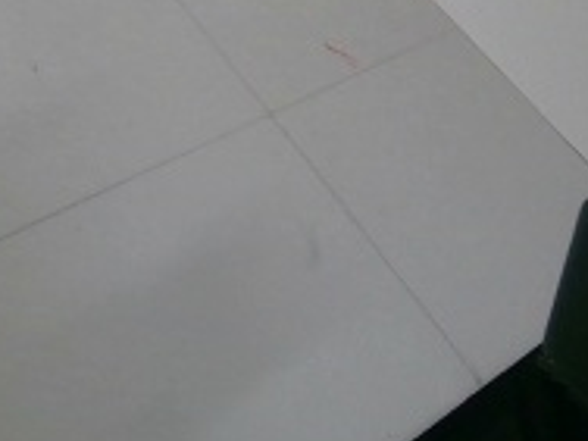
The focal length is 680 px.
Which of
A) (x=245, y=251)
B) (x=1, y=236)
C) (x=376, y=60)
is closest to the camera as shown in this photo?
(x=1, y=236)

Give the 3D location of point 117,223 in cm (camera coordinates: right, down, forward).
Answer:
(-5.2, 0.1, 19.4)

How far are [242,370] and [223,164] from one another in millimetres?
68

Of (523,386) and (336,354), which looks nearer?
(336,354)

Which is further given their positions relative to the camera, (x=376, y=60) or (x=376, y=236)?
(x=376, y=60)

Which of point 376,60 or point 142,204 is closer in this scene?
point 142,204

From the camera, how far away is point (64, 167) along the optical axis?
0.20 m

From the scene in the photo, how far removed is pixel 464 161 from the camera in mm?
249

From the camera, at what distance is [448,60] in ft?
0.89

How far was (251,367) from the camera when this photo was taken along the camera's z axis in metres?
0.19

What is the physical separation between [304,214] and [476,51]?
108mm

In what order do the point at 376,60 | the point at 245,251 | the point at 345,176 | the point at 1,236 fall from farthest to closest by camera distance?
the point at 376,60, the point at 345,176, the point at 245,251, the point at 1,236

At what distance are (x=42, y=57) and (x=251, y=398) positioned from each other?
12.7 centimetres

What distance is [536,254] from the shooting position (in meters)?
0.24

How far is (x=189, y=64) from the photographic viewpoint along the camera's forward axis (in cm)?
23.2

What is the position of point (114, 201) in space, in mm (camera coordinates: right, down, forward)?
(-53, -6, 197)

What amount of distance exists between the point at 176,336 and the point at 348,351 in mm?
50

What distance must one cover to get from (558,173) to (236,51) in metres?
0.12

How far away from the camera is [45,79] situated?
0.691ft

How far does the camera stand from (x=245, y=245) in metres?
0.20

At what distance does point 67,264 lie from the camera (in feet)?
0.60

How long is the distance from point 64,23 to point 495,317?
0.552 ft

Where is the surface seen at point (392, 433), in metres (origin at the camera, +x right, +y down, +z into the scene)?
(0.026, 0.059, 0.190)
